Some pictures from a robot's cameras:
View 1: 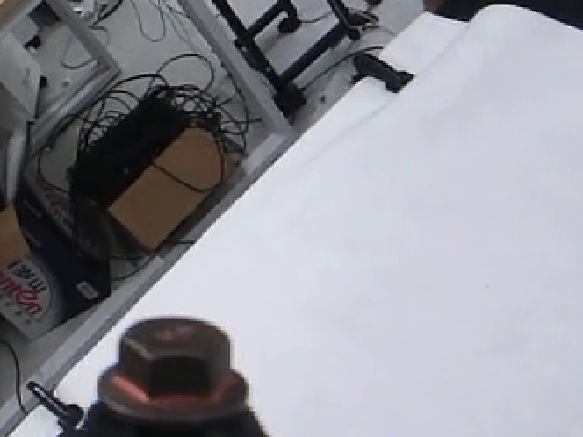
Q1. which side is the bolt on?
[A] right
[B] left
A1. B

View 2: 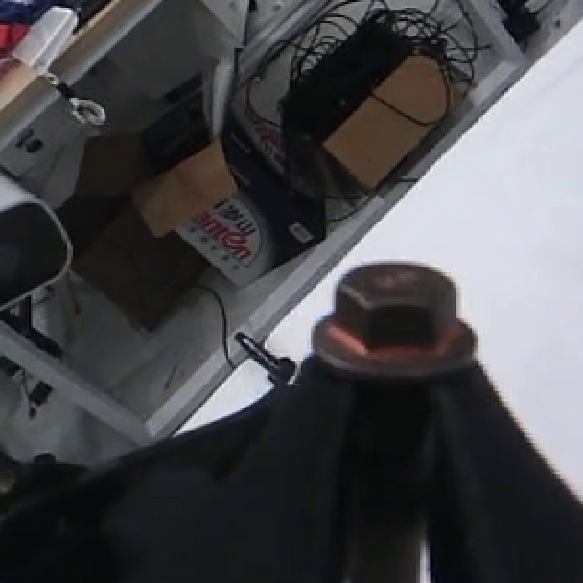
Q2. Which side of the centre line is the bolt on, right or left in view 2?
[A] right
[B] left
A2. A

